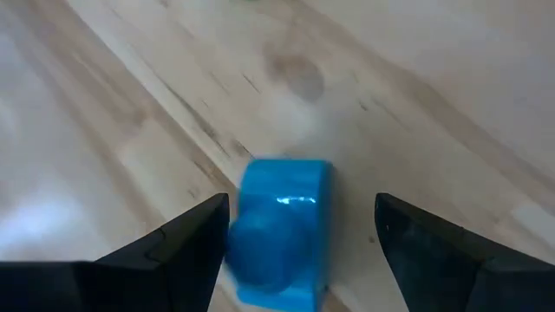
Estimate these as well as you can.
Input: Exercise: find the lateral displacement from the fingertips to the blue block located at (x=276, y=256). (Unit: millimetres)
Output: left by 11
